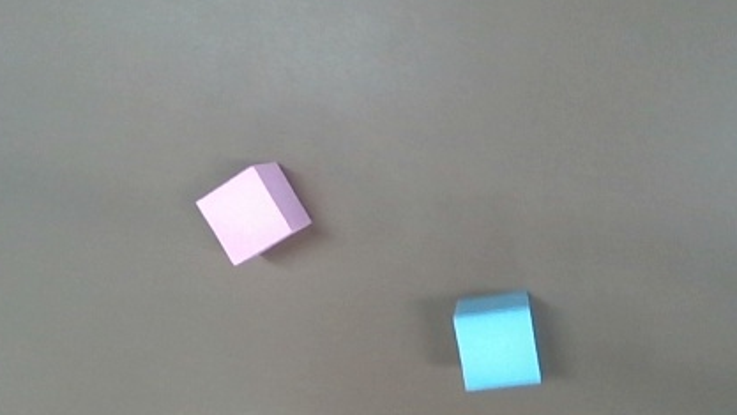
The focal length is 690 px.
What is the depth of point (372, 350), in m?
0.623
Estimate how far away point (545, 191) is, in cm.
57.0
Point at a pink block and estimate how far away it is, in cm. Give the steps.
Position in the image: (255, 209)
Endpoints: (215, 233), (290, 189)
Size in the image = sqrt((290 - 215)**2 + (233 - 189)**2) = 87 px
Actual size ~ 7.3 cm
Distance from the camera = focal length * actual size / size in the image = 690 * 7.3 / 87 = 57.9 cm
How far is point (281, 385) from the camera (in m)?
0.646
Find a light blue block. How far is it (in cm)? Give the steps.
Position in the image: (495, 332)
Endpoints: (489, 295), (503, 388)
Size in the image = sqrt((503 - 489)**2 + (388 - 295)**2) = 94 px
Actual size ~ 7.6 cm
Distance from the camera = focal length * actual size / size in the image = 690 * 7.6 / 94 = 55.8 cm
